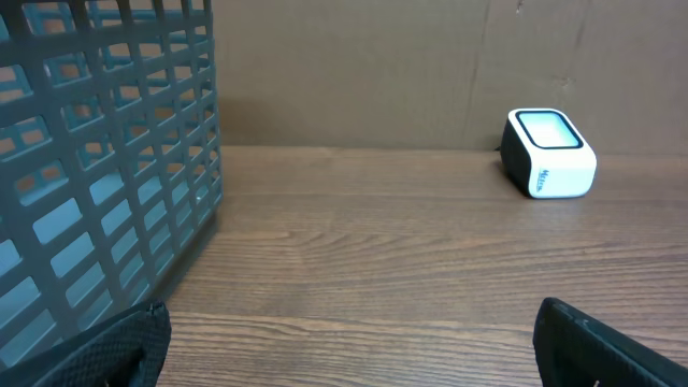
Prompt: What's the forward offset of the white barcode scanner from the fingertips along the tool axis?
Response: roughly 35.5 cm

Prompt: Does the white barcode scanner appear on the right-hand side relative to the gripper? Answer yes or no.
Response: yes

